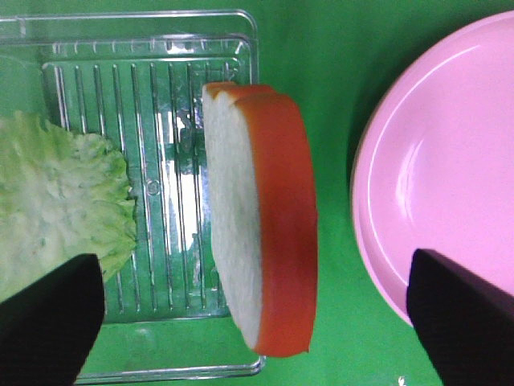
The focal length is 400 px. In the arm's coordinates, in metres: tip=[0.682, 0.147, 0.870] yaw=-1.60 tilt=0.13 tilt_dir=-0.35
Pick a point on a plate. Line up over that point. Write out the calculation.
Plate: pixel (432, 185)
Spot straight below the gripper: (254, 277)
Error right in the image ≈ 0.123 m
Error up in the image ≈ -0.004 m
Image right, in the arm's axes = (cos(yaw), sin(yaw)) = (cos(-1.60), sin(-1.60)) = (-0.029, -1.000)
Image up, in the arm's axes = (-sin(yaw), cos(yaw)) = (1.000, -0.029)
Move = error right × image right + error up × image up = 0.123 × (-0.029, -1.000) + (-0.004) × (1.000, -0.029) = (-0.008, -0.123) m
New position = tip + move = (0.682, 0.147) + (-0.008, -0.123) = (0.674, 0.024) m
Distance to move = √((-0.008)² + (-0.123)²) = 0.123 m
Lined up before the move (within 0.02 m)? 0.123 ≥ 0.02, so no
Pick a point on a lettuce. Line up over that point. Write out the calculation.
Lettuce: pixel (67, 205)
Spot straight below the gripper: (254, 277)
Error right in the image ≈ -0.104 m
Error up in the image ≈ -0.015 m (measured parallel to the ground, though from here the point appears above the landing spot)
Image right, in the arm's axes = (cos(yaw), sin(yaw)) = (cos(-1.60), sin(-1.60)) = (-0.029, -1.000)
Image up, in the arm's axes = (-sin(yaw), cos(yaw)) = (1.000, -0.029)
Move = error right × image right + error up × image up = -0.104 × (-0.029, -1.000) + (-0.015) × (1.000, -0.029) = (-0.012, 0.104) m
New position = tip + move = (0.682, 0.147) + (-0.012, 0.104) = (0.670, 0.251) m
Distance to move = √((-0.012)² + 0.104²) = 0.105 m
Lined up before the move (within 0.02 m)? 0.105 ≥ 0.02, so no
